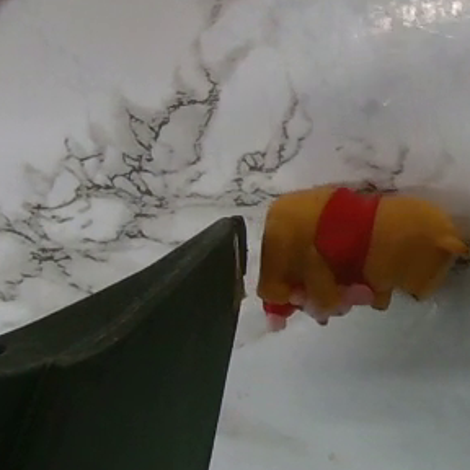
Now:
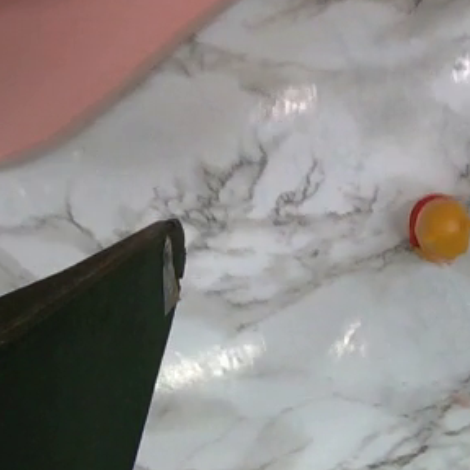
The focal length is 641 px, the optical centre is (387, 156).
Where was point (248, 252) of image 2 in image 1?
hidden
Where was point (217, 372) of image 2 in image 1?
hidden
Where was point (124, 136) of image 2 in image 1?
[19, 57]
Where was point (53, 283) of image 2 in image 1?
on the gripper
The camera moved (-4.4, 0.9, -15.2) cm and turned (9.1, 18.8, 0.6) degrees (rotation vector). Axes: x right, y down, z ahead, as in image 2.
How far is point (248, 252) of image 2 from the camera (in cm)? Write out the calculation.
Match in image 1: hidden, so can't triangulate
Depth ≈ 30.4 cm
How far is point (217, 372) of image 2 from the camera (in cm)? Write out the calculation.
Match in image 1: hidden, so can't triangulate
Depth ≈ 30.4 cm
